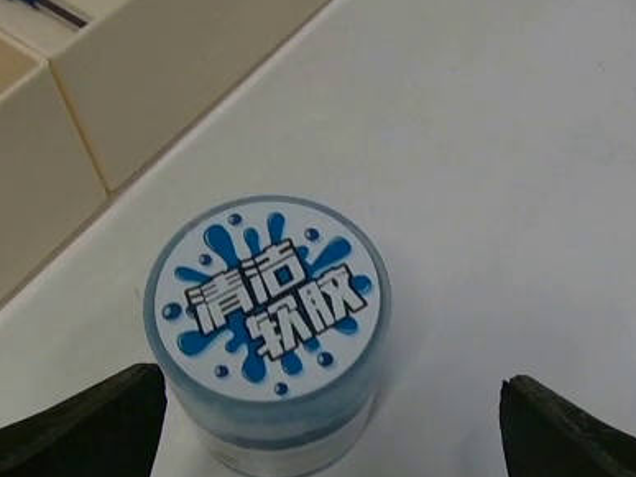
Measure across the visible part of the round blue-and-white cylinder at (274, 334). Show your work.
True span ≈ 6.1 cm
Edge pixels: (172, 389), (386, 276)
Span in pixels = √((386 − 172)² + (389 − 276)²) = 242 px
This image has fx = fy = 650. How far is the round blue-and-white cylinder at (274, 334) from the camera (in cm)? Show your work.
Distance = focal length × true span ÷ span in pixels = 650 × 6.1 ÷ 242 = 16.4 cm
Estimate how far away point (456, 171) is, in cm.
27.6
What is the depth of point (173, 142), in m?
0.27
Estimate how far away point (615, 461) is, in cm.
9.3
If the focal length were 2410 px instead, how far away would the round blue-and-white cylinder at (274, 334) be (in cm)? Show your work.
Distance = focal length × true span ÷ span in pixels = 2410 × 6.1 ÷ 242 = 60.7 cm
